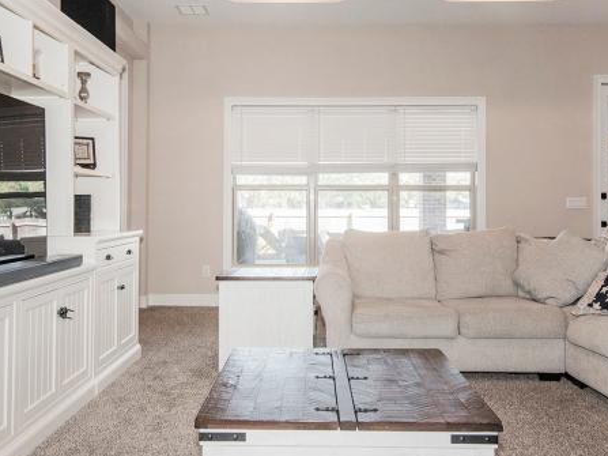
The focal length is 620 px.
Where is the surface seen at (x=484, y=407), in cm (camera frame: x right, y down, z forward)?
(55, 55, 202)

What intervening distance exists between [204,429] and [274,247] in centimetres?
452

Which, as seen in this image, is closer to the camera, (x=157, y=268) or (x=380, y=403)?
(x=380, y=403)

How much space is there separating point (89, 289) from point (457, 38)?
14.7ft

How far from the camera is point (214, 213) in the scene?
6.19 m

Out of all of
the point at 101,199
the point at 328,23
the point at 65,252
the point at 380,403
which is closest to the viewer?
the point at 380,403

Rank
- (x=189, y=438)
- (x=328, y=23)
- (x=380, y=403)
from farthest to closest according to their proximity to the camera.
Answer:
(x=328, y=23)
(x=189, y=438)
(x=380, y=403)

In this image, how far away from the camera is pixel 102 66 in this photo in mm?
3971

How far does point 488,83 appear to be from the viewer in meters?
6.23

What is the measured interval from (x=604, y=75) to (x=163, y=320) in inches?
192

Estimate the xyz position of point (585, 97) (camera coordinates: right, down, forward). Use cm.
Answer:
(280, -132, 628)

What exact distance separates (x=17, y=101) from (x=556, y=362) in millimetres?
3263

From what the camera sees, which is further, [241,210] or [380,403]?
[241,210]

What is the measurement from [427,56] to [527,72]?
1.00m

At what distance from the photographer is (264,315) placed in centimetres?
382

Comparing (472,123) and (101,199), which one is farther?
(472,123)

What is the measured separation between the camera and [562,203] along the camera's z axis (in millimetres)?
6350

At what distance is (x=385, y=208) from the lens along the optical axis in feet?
20.8

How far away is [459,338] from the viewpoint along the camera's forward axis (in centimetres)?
376

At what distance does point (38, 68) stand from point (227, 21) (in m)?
2.90

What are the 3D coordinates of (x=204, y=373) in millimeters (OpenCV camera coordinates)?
(-616, 878, 3883)

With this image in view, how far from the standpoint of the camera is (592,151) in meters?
6.32

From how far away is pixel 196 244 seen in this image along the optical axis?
20.4ft
